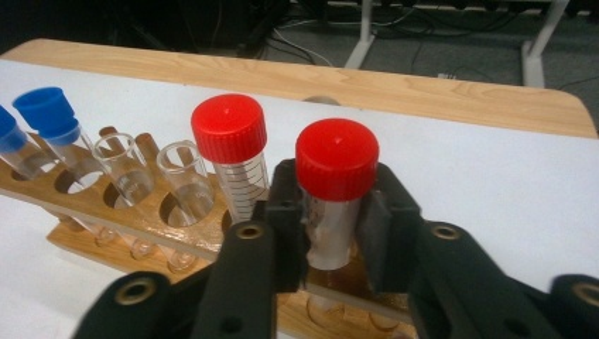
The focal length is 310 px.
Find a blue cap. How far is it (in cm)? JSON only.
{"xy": [43, 105], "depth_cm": 11.3}
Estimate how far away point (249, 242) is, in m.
0.067
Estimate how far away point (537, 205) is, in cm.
20.7
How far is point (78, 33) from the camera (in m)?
1.240
